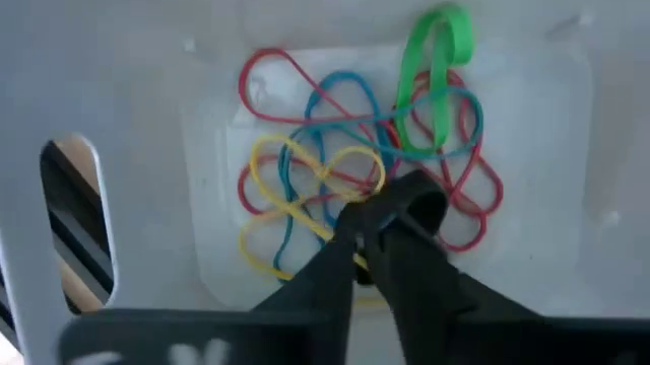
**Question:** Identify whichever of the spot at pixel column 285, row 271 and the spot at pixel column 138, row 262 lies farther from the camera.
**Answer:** The spot at pixel column 285, row 271

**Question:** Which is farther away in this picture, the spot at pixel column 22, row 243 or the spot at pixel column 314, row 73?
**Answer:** The spot at pixel column 314, row 73

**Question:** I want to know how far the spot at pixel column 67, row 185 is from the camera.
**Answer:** Around 0.156m

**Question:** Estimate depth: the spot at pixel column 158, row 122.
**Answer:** Around 0.140m

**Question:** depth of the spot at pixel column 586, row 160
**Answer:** Around 0.142m

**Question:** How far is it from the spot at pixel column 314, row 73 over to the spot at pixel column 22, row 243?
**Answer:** Around 0.115m

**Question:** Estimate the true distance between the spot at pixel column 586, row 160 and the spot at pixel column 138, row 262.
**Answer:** Around 0.189m

